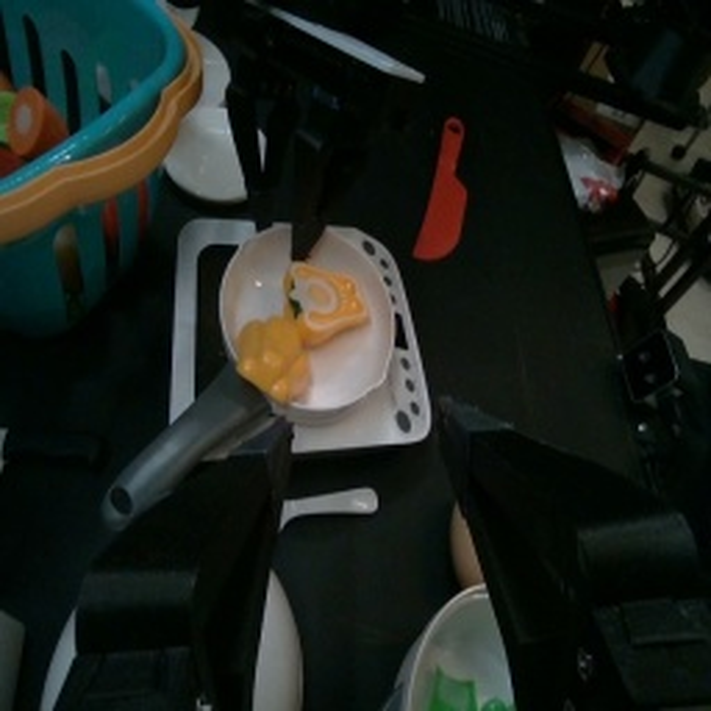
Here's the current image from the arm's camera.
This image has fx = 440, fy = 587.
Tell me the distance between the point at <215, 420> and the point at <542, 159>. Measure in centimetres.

50.3 cm

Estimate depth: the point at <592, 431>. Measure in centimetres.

39.8 cm

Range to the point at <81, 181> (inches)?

8.8 in

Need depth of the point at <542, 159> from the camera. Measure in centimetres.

56.5 cm

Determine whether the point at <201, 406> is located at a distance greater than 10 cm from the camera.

yep

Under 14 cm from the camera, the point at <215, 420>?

nope

